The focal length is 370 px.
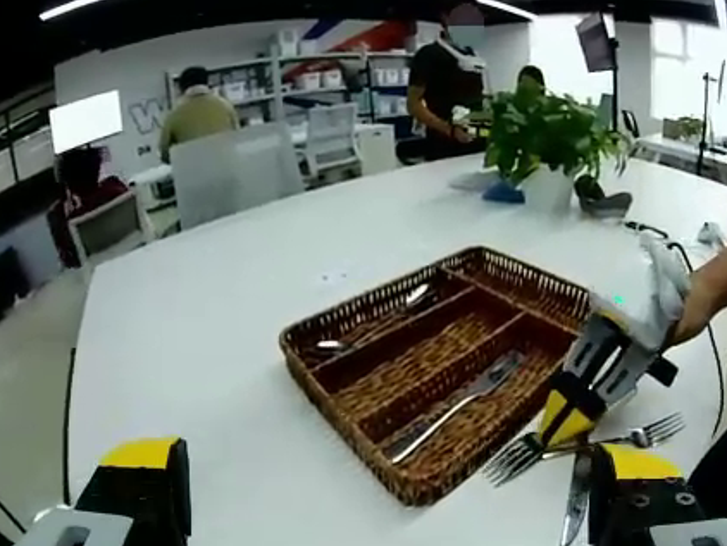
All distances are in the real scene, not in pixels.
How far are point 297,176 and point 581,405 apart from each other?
1.21 metres

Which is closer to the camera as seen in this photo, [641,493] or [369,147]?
[641,493]

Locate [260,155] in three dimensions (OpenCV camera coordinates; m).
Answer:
(-0.374, -0.418, 1.228)

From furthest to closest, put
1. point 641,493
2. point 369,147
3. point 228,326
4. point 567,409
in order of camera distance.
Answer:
1. point 369,147
2. point 228,326
3. point 567,409
4. point 641,493

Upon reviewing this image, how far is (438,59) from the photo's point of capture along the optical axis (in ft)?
4.73

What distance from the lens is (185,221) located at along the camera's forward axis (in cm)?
115.3

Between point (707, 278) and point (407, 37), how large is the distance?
6720mm

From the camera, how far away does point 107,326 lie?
1.879 feet

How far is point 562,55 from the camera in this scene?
4307 mm

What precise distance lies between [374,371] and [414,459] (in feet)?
0.43

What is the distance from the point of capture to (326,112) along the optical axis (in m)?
2.71

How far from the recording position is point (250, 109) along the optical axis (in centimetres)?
496.6

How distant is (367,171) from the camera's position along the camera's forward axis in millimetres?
3208

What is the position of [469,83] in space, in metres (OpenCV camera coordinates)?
(0.479, -0.888, 1.483)

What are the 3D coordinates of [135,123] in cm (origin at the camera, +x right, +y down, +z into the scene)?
(-343.8, -218.8, 429.7)

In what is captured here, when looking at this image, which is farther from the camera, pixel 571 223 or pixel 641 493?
pixel 571 223

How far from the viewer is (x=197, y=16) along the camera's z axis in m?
3.98

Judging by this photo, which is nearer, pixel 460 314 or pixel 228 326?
pixel 460 314

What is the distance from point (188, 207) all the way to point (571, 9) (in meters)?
6.07

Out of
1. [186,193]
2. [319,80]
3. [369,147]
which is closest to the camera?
[186,193]

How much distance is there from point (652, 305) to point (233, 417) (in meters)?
0.42

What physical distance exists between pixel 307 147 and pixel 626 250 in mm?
2563

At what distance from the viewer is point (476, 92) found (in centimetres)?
151.3
